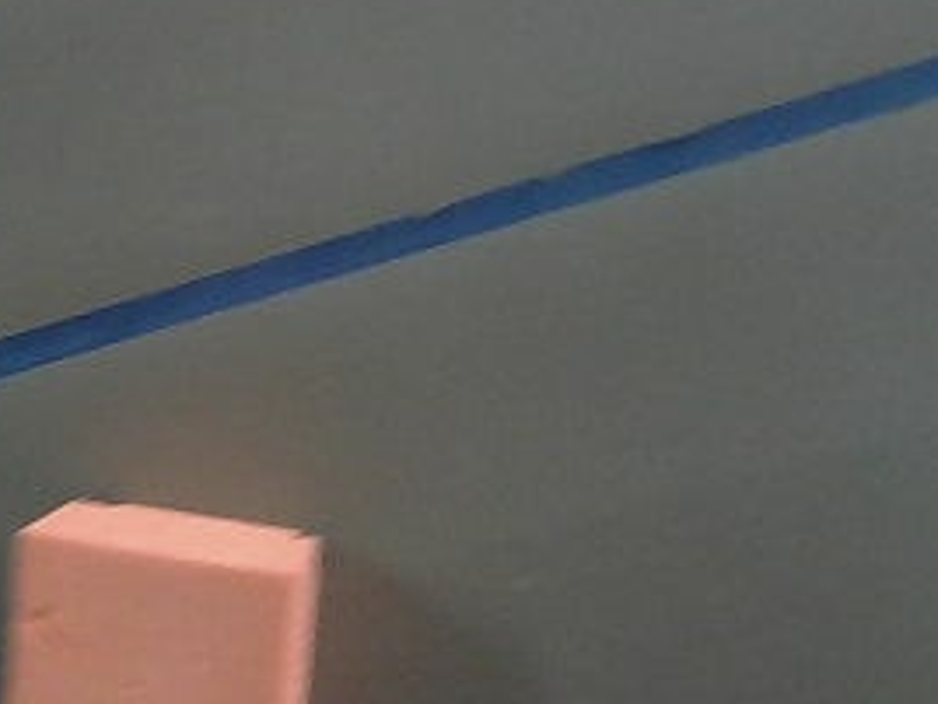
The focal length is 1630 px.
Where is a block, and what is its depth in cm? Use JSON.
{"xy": [155, 621], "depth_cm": 35.9}
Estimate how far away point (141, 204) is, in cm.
41.7
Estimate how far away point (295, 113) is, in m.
0.412
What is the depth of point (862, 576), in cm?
39.9
